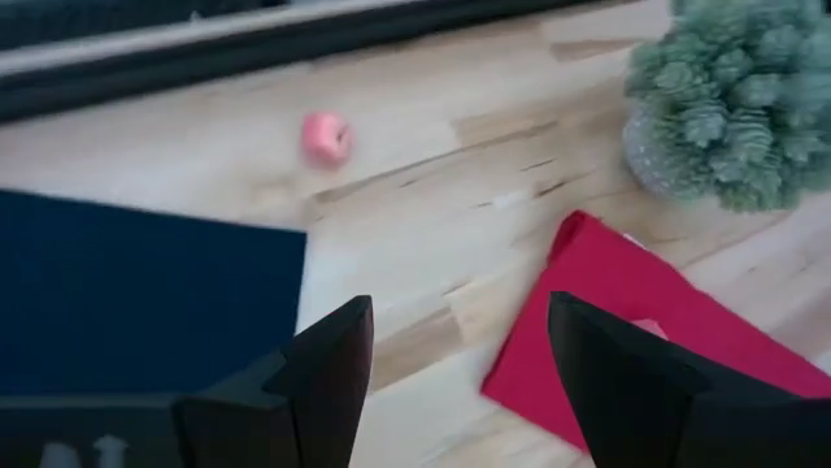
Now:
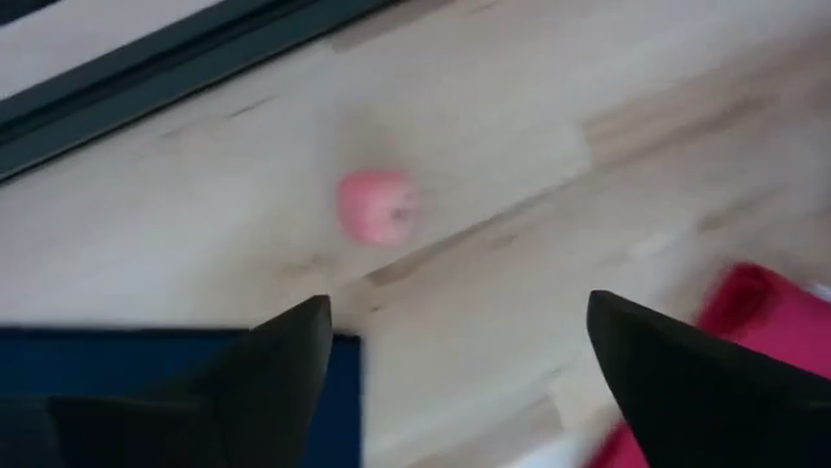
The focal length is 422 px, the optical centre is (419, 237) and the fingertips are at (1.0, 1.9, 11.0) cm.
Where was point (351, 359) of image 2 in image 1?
[299, 247]
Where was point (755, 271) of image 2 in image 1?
[576, 213]
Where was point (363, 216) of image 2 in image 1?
[317, 133]
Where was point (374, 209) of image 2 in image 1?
[326, 126]
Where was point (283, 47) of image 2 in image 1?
[279, 58]
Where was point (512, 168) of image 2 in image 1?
[411, 141]
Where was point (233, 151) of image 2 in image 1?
[240, 109]
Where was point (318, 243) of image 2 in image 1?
[284, 170]
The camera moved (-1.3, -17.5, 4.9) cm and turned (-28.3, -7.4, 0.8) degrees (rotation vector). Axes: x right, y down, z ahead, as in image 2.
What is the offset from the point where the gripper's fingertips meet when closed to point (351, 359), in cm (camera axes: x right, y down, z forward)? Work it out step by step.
In image 1: (299, 247)
Lens distortion: small
With the camera's turn undone = (299, 247) rotated by (28.3, 7.4, -0.8) degrees = (345, 27)
Disparity in y = 27 - 359 = -332 px
Pixels from centre = 27 - 237 = -210 px
Depth = (focal length × move down - pixels from centre × move ahead) / disparity = (422 × (-17.5) - (-210) × 4.9) / (-332) = (-7385 - (-1029)) / (-332) = -6356 / (-332) = 19.1 cm
Right of the camera = (x - centre x) × depth / focal length = (351 - 419) × 19.1 / 422 = -3.1 cm
Down from the camera = (y - centre y) × depth / focal length = (359 - 237) × 19.1 / 422 = 5.5 cm
From the fingertips = (right, down, depth) - fingertips = (-3.1, 5.5, 19.1) - (1.0, 1.9, 11.0) = (-4.1, 3.6, 8.1) cm
Between the fingers? no
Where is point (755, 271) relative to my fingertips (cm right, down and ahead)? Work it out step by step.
In image 1: (576, 213)
Lens distortion: small
With the camera's turn undone = (576, 213) rotated by (28.3, 7.4, -0.8) degrees = (676, -36)
Disparity in y = -36 - 271 = -307 px
Pixels from centre = -36 - 237 = -273 px
Depth = (focal length × move down - pixels from centre × move ahead) / disparity = (422 × (-17.5) - (-273) × 4.9) / (-307) = (-7385 - (-1337.7)) / (-307) = -6047.3 / (-307) = 19.7 cm
Right of the camera ≈ 15.9 cm
Down from the camera ≈ 1.6 cm
From the fingertips = (right, down, depth) - fingertips = (15.9, 1.6, 19.7) - (1.0, 1.9, 11.0) = (14.9, -0.3, 8.7) cm
Between the fingers? no
